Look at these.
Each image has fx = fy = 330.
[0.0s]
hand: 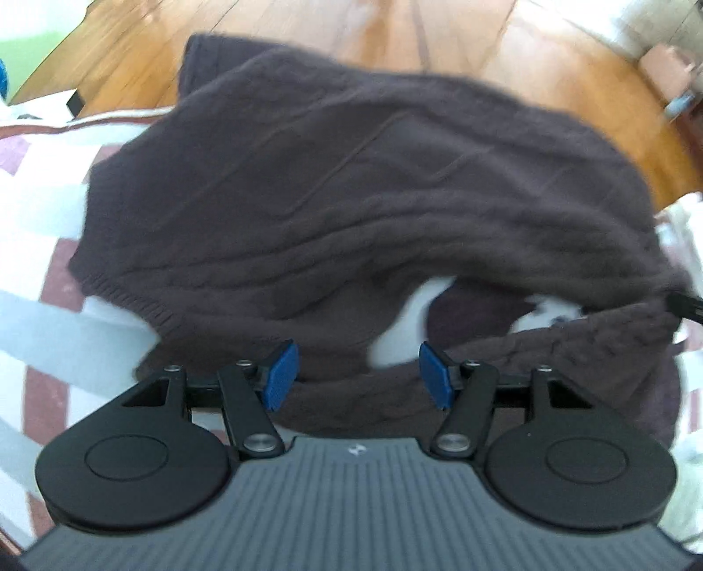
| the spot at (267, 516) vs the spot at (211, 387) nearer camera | The spot at (267, 516). |
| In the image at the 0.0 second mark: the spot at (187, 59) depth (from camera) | 0.23 meters. |
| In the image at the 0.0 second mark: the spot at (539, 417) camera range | 0.07 meters. |
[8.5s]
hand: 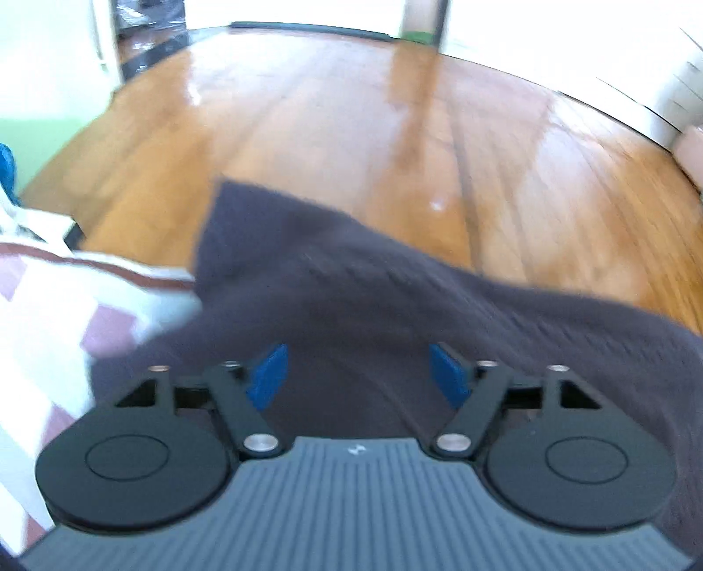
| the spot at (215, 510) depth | 0.04 meters. |
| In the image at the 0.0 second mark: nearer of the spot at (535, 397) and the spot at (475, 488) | The spot at (475, 488). |
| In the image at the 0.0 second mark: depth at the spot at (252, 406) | 0.08 meters. |
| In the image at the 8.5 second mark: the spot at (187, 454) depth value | 0.05 meters. |
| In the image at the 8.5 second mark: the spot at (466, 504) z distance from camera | 0.04 meters. |
